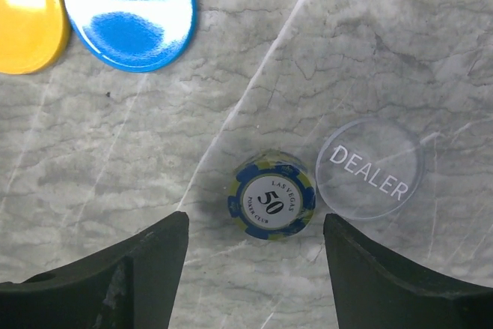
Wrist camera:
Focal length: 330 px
**Question:** Need the left-right offset of the blue disc at 134,31 wrt the fingertips. Answer in cm. A rough figure will do. Return JSON. Use signs: + is right.
**Answer:** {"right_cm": -5}

**Question:** How much does the wrist need to advance for the fingertips to be even with the blue disc at 134,31? Answer in cm. A rough figure will do. Return JSON.
**Answer:** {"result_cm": 5}

**Question:** please estimate depth for the poker chip at 273,190
Answer in cm. A rough figure will do. Return JSON.
**Answer:** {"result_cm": 14}

**Question:** How far should the hand move laterally to line up with the yellow disc at 10,33? Answer in cm. A rough figure will do. Return JSON. Positive means right.
**Answer:** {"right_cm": -10}

**Question:** How far to go forward till I'm level with the yellow disc at 10,33? Answer in cm. A rough figure will do. Return JSON.
**Answer:** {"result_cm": 4}

